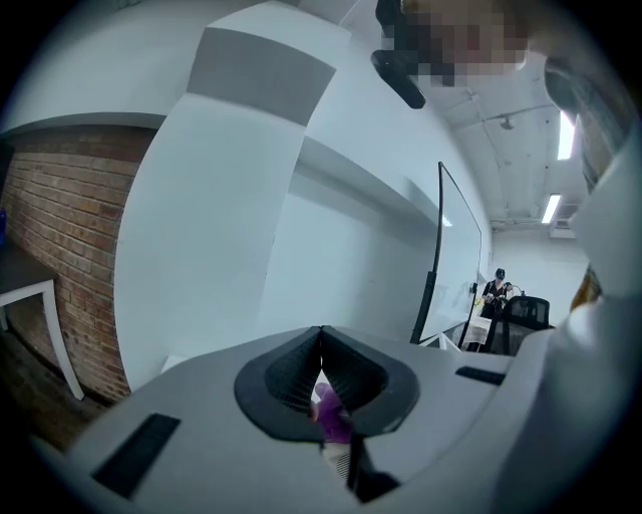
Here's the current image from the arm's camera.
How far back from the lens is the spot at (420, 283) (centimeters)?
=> ~105.2 cm
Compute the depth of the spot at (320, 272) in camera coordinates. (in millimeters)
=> ~656 mm
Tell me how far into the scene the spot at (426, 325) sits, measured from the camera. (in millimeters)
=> ~564 mm
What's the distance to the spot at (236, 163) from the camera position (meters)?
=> ~0.318 m
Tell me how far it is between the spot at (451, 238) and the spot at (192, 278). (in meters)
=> ~1.068 m
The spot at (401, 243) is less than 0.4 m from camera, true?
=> no
